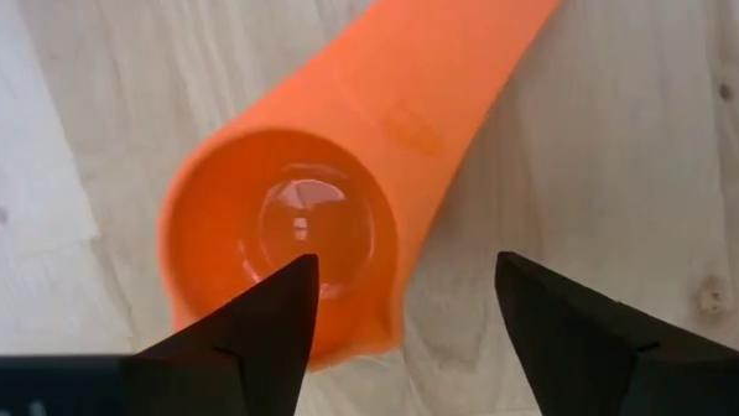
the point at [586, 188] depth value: 107 mm
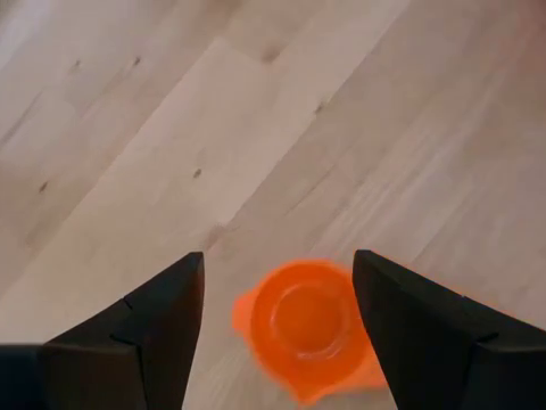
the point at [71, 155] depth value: 251 mm
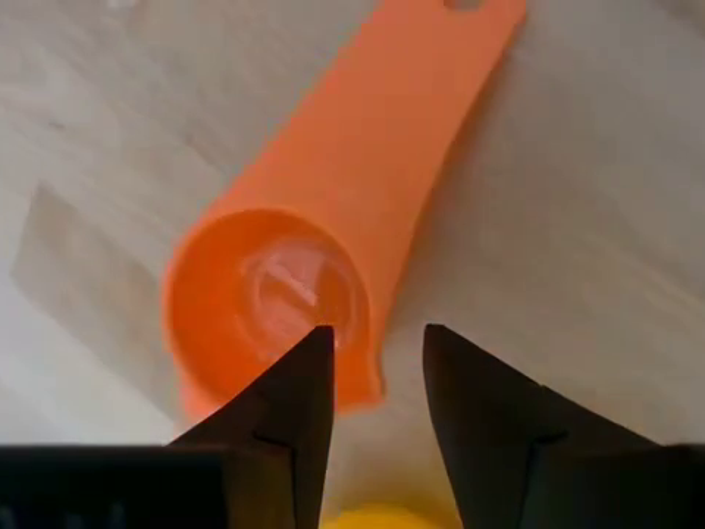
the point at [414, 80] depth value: 117 mm
